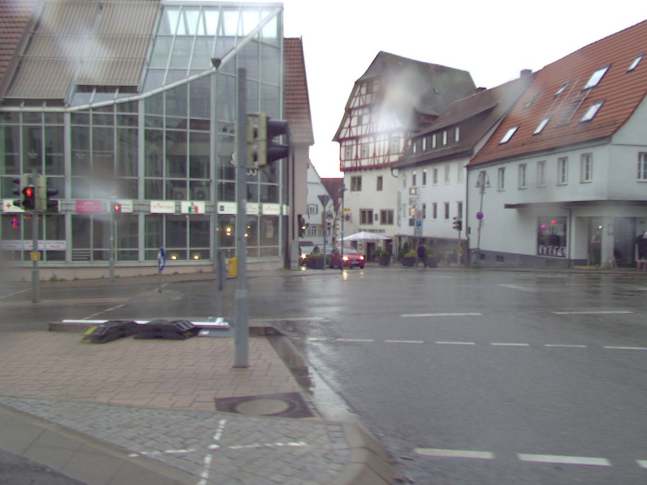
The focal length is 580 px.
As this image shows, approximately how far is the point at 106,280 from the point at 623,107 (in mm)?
23547

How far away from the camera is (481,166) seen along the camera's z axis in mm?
35334

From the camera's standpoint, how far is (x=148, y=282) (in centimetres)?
2232

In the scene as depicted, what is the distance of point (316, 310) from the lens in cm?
1186

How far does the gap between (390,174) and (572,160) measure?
3262 centimetres

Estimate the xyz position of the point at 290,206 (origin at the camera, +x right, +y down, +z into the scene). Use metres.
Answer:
(-1.66, -1.77, 29.71)

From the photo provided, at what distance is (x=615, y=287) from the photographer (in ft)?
84.8

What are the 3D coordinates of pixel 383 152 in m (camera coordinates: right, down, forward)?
(6.23, -9.03, 60.21)

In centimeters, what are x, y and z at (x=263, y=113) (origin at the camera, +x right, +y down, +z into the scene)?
(-67, -140, 646)

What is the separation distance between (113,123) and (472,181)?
23.5 m

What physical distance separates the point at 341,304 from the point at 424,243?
1088 inches

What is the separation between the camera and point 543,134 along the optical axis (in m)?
31.7

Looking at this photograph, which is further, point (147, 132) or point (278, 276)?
point (278, 276)

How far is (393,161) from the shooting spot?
58.7m

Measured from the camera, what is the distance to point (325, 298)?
45.8 ft

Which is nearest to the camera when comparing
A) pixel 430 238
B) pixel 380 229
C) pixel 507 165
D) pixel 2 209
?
pixel 2 209

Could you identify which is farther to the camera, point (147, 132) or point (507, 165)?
point (507, 165)

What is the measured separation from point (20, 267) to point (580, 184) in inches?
958

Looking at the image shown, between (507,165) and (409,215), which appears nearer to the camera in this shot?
(507,165)

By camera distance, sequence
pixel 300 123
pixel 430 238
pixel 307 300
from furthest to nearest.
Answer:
pixel 430 238 > pixel 300 123 > pixel 307 300

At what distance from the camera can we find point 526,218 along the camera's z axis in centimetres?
3148

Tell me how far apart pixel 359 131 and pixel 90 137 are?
44.0 meters

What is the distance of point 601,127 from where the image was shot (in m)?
26.5
